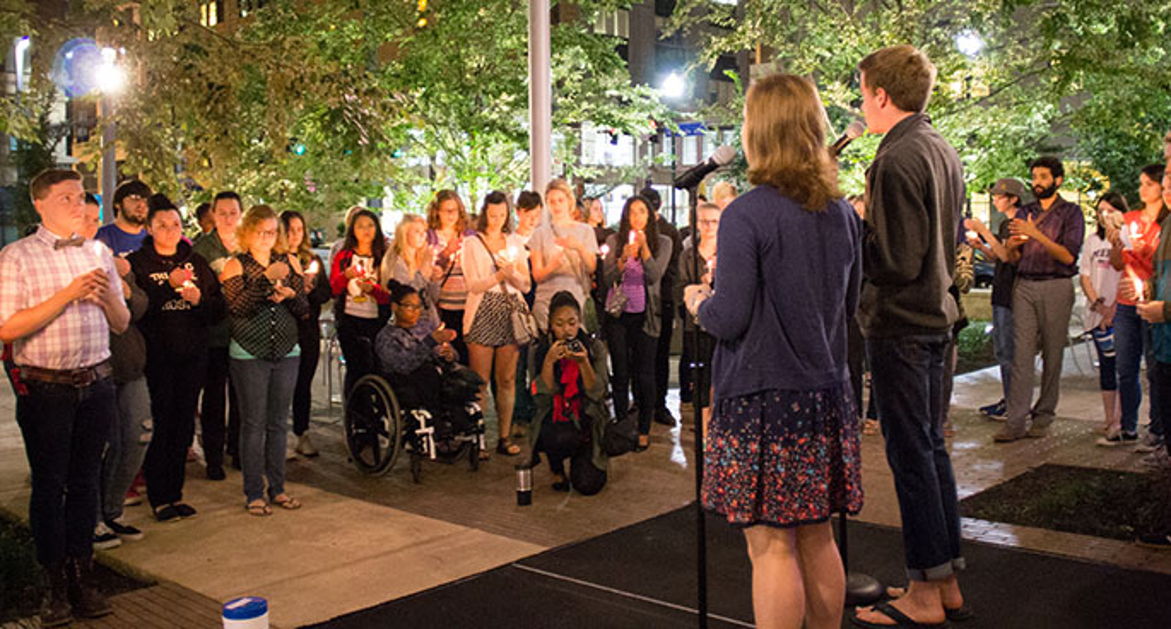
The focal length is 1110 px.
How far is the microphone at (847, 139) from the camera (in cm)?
442.2
